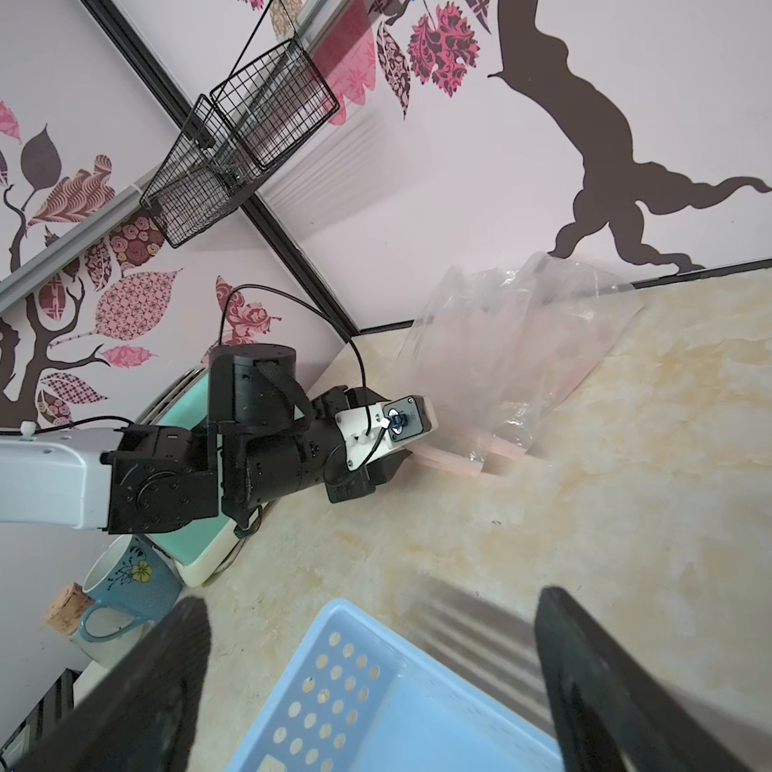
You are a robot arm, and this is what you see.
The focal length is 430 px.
> What left/right and up/down correction puts the blue basket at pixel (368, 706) dead ahead of the jaws?
A: left by 0.4 cm and up by 25.6 cm
B: left by 0.4 cm and down by 25.6 cm
B
> how far is the blue basket in front of gripper along the direction its pointing
A: 11.8 cm
B: 6.6 cm
C: 3.7 cm
A
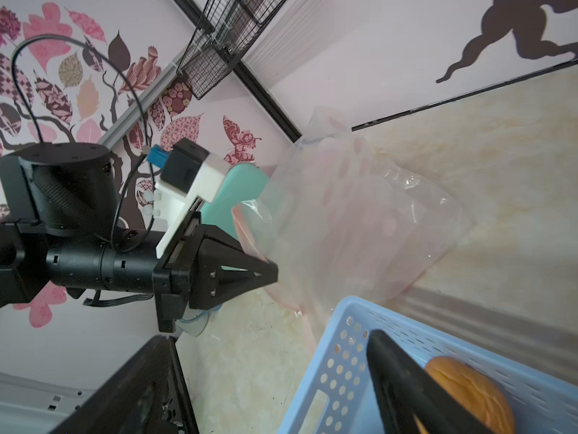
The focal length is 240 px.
> What left/right and up/down correction puts the basket at pixel (552, 407) dead ahead of the jaws?
A: right by 18.5 cm and up by 9.1 cm
B: left by 18.5 cm and up by 9.1 cm
C: right by 18.5 cm and down by 9.1 cm
D: left by 18.5 cm and down by 9.1 cm
C
> how far is the basket at pixel (552, 407) in front of gripper along the direction its pointing
A: 2.7 cm
B: 1.7 cm
A
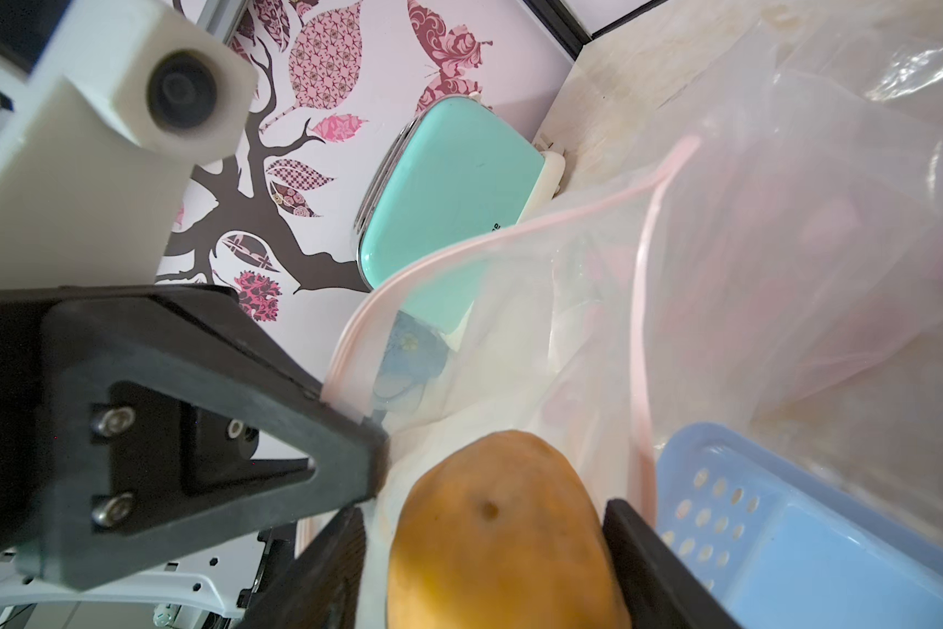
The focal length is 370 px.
> What left/right and up/down correction puts the pale blue perforated basket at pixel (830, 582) dead ahead of the jaws?
A: right by 15.2 cm and down by 8.3 cm
B: left by 15.2 cm and up by 8.3 cm
C: left by 15.2 cm and down by 8.3 cm
D: right by 15.2 cm and up by 8.3 cm
A
> how far is the pale blue perforated basket in front of gripper along the direction its pointing
A: 3.5 cm
B: 6.3 cm
A
